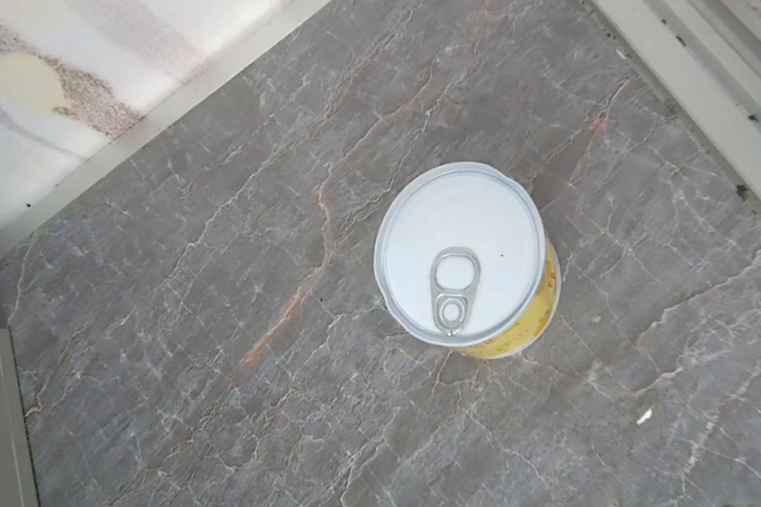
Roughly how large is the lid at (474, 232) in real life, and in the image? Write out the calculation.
Actual size ≈ 7.4 cm
Endpoints: (408, 331), (510, 179)
Size in pixels = √((510 - 408)² + (331 - 179)²) = 183 px
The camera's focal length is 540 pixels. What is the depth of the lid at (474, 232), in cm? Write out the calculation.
Depth = focal length · actual size / size in pixels = 540 · 7.4 / 183 = 21.8 cm
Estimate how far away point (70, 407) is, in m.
0.343
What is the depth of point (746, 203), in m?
0.263
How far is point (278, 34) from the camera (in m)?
0.387
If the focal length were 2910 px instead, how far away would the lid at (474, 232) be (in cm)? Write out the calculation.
Depth = focal length · actual size / size in pixels = 2910 · 7.4 / 183 = 117.7 cm
